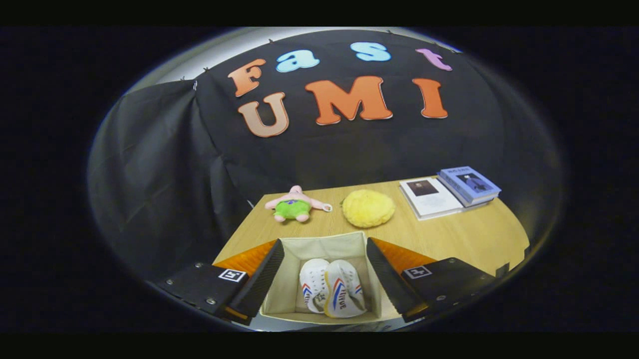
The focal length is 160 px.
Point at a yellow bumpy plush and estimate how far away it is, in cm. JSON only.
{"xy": [367, 205], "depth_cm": 46.3}
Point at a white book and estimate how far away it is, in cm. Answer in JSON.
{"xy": [433, 202], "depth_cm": 48.0}
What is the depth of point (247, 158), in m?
0.852
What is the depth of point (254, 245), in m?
0.509
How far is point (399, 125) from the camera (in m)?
0.642
